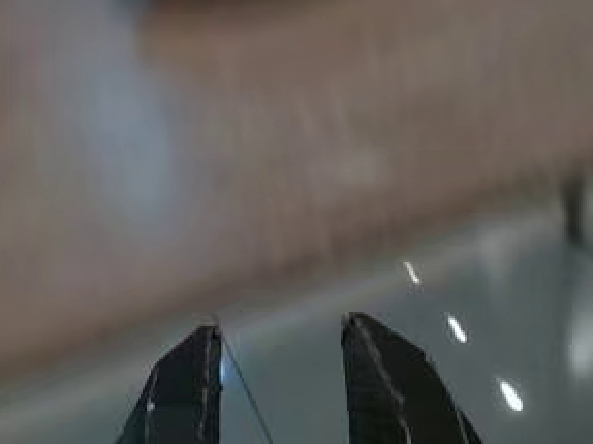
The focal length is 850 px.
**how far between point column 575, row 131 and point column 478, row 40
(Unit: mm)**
~79 mm

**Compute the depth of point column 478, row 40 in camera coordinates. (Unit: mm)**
~356 mm

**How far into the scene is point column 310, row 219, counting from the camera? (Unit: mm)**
~273 mm

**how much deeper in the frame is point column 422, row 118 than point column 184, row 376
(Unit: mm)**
~223 mm

